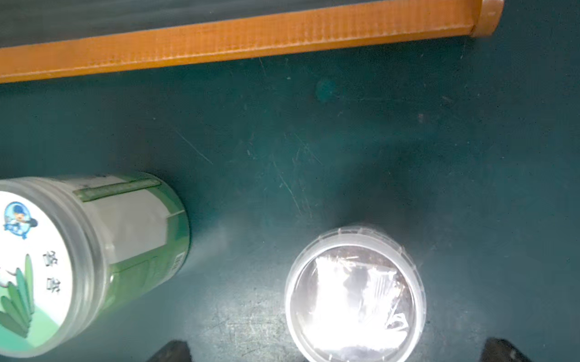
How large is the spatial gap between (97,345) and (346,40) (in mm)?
293

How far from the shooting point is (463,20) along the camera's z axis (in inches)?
6.38

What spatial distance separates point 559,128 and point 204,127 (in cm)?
23.7

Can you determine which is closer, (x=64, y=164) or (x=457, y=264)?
(x=457, y=264)

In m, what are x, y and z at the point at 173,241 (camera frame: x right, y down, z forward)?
(-0.078, 0.039, 0.226)

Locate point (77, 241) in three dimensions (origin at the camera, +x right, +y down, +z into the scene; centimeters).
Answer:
(-10.3, 2.8, 16.7)

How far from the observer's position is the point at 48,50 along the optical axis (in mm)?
231

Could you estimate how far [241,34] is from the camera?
0.196 meters

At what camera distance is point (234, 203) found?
234 millimetres

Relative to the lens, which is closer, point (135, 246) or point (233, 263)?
point (135, 246)

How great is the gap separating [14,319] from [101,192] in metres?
0.069

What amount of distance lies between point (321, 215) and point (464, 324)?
11.9 centimetres

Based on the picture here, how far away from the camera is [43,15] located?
0.266 meters

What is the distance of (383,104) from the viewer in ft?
0.657

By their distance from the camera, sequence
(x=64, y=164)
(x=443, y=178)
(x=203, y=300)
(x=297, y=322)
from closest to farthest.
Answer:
(x=297, y=322) → (x=443, y=178) → (x=203, y=300) → (x=64, y=164)

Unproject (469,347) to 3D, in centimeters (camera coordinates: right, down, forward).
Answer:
(12.2, 10.5, 19.2)

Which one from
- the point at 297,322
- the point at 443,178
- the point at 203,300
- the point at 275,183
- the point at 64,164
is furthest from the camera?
the point at 64,164

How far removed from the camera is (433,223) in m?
0.195

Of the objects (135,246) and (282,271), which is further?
(282,271)

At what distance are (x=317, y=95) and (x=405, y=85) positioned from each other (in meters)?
0.060

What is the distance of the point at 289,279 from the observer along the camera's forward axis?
161 millimetres

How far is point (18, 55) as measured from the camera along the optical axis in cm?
23.7

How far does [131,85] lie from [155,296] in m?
0.153
